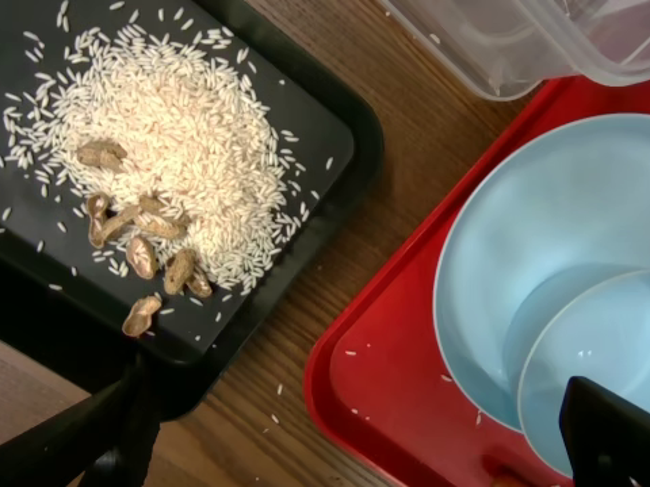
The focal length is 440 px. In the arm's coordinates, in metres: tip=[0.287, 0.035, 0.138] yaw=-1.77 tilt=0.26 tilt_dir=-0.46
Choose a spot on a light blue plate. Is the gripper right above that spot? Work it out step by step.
Light blue plate: pixel (622, 191)
Spot straight below the gripper: (339, 250)
Offset right in the image ~ 0.158 m
Offset up in the image ~ 0.033 m
Image right, in the arm's axes = (cos(yaw), sin(yaw)) = (cos(-1.77), sin(-1.77)) = (-0.198, -0.980)
Image up, in the arm's axes = (-sin(yaw), cos(yaw)) = (0.980, -0.198)
Move = offset right * image right + offset up * image up = 0.158 * (-0.198, -0.980) + 0.033 * (0.980, -0.198) = (0.001, -0.161) m
Target = tip + move = (0.287, 0.035) + (0.001, -0.161) = (0.288, -0.126) m
Length of the move = sqrt(0.001**2 + (-0.161)**2) = 0.161 m
Lined up (within 0.02 m)? 0.161 >= 0.02, so no
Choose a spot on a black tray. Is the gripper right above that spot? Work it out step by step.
Black tray: pixel (56, 336)
Spot straight below the gripper: (339, 250)
Offset right in the image ~ -0.143 m
Offset up in the image ~ -0.039 m
Image right, in the arm's axes = (cos(yaw), sin(yaw)) = (cos(-1.77), sin(-1.77)) = (-0.198, -0.980)
Image up, in the arm's axes = (-sin(yaw), cos(yaw)) = (0.980, -0.198)
Move = offset right * image right + offset up * image up = -0.143 * (-0.198, -0.980) + (-0.039) * (0.980, -0.198) = (-0.010, 0.148) m
Target = tip + move = (0.287, 0.035) + (-0.010, 0.148) = (0.277, 0.183) m
Length of the move = sqrt((-0.010)**2 + 0.148**2) = 0.148 m
Lined up (within 0.02 m)? 0.148 >= 0.02, so no
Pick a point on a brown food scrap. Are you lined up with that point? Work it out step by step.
Brown food scrap: pixel (137, 323)
Spot straight below the gripper: (339, 250)
Offset right in the image ~ -0.110 m
Offset up in the image ~ -0.040 m
Image right, in the arm's axes = (cos(yaw), sin(yaw)) = (cos(-1.77), sin(-1.77)) = (-0.198, -0.980)
Image up, in the arm's axes = (-sin(yaw), cos(yaw)) = (0.980, -0.198)
Move = offset right * image right + offset up * image up = -0.110 * (-0.198, -0.980) + (-0.040) * (0.980, -0.198) = (-0.017, 0.116) m
Target = tip + move = (0.287, 0.035) + (-0.017, 0.116) = (0.270, 0.151) m
Length of the move = sqrt((-0.017)**2 + 0.116**2) = 0.117 m
Lined up (within 0.02 m)? 0.117 >= 0.02, so no
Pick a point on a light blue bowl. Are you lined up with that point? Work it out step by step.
Light blue bowl: pixel (649, 336)
Spot straight below the gripper: (339, 250)
Offset right in the image ~ 0.186 m
Offset up in the image ~ -0.053 m
Image right, in the arm's axes = (cos(yaw), sin(yaw)) = (cos(-1.77), sin(-1.77)) = (-0.198, -0.980)
Image up, in the arm's axes = (-sin(yaw), cos(yaw)) = (0.980, -0.198)
Move = offset right * image right + offset up * image up = 0.186 * (-0.198, -0.980) + (-0.053) * (0.980, -0.198) = (-0.089, -0.172) m
Target = tip + move = (0.287, 0.035) + (-0.089, -0.172) = (0.198, -0.137) m
Length of the move = sqrt((-0.089)**2 + (-0.172)**2) = 0.194 m
Lined up (within 0.02 m)? 0.194 >= 0.02, so no
